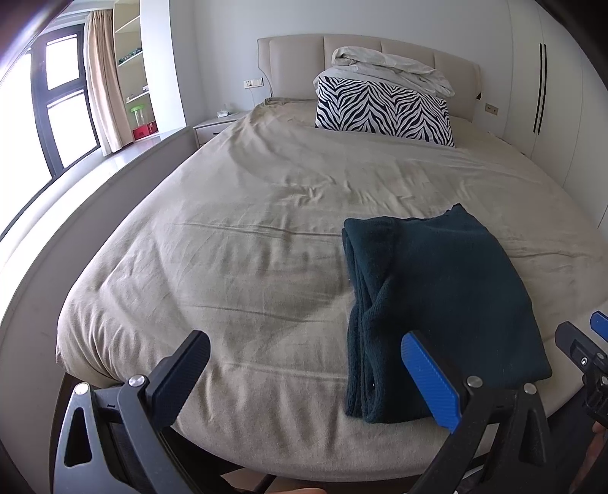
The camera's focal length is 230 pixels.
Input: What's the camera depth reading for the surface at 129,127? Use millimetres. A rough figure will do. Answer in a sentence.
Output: The camera depth at the surface at 129,127 is 1538 mm.
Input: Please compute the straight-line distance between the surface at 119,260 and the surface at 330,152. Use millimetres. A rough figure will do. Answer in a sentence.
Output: The estimated distance from the surface at 330,152 to the surface at 119,260 is 560 mm.
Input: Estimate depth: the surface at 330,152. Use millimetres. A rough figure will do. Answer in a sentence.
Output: The z-distance from the camera to the surface at 330,152 is 578 mm.
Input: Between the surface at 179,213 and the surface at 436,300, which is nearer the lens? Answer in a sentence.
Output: For the surface at 436,300 versus the surface at 179,213, closer to the camera is the surface at 436,300.
